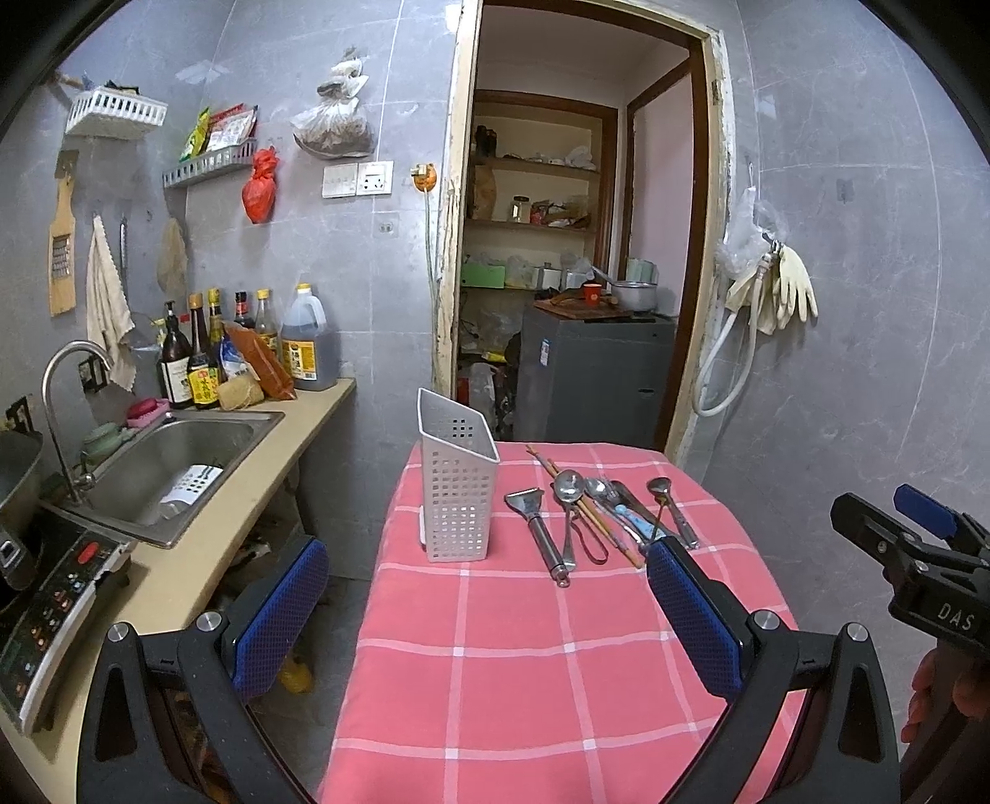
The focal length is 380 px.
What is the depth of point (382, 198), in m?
0.737
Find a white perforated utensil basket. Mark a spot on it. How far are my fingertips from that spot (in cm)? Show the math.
Where the fingertips would meet: pixel (488, 530), depth ≈ 13.1 cm
White perforated utensil basket: pixel (451, 514), depth ≈ 38.5 cm
Forward = object depth - fingertip depth = 38.5 - 13.1 = 25.4 cm
Right of the fingertips ≈ -3.8 cm
Down from the fingertips ≈ 5.1 cm
Total distance = sqrt(forward^2 + right^2 + down^2) = sqrt(25.4^2 + (-3.8)^2 + 5.1^2) = 26.2 cm
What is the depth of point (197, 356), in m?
0.658
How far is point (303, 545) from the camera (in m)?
0.094
